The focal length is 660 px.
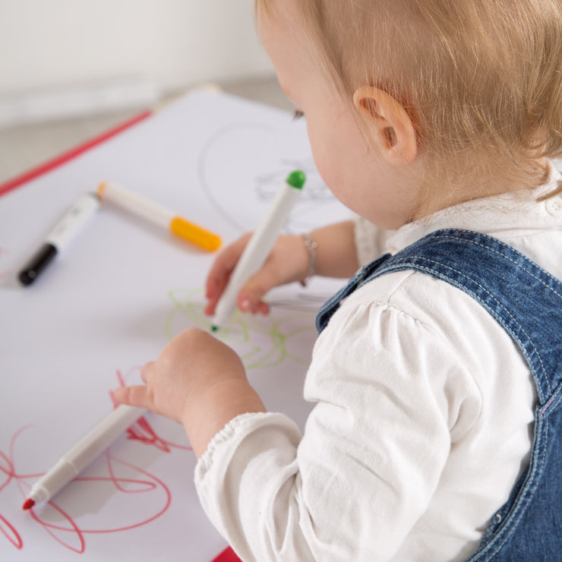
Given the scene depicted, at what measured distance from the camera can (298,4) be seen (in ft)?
1.26

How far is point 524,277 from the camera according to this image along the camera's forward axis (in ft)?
1.27

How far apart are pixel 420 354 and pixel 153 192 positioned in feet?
1.49

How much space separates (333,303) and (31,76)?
4.62ft

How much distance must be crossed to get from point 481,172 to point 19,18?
1441 millimetres

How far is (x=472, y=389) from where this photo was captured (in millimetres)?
353

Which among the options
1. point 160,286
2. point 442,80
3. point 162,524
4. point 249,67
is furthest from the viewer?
point 249,67

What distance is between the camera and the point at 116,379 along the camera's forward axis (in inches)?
20.4

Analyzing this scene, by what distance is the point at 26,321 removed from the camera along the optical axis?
0.56 metres

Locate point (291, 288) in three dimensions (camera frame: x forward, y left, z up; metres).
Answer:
(0.64, -0.01, -0.01)

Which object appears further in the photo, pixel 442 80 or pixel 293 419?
pixel 293 419

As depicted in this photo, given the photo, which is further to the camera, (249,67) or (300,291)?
(249,67)

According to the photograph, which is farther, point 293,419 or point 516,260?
point 293,419

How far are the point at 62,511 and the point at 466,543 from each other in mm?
258

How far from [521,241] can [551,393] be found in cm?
9

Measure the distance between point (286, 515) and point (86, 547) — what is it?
131 millimetres

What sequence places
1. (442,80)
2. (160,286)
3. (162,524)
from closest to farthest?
(442,80)
(162,524)
(160,286)

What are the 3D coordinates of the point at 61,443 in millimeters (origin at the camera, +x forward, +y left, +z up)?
(468, 155, -115)

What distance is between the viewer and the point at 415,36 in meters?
0.35

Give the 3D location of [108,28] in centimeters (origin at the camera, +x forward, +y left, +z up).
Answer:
(161, 42, 61)

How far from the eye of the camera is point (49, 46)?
5.17 ft

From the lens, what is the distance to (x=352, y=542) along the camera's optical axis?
352 mm

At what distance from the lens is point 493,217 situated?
397 mm
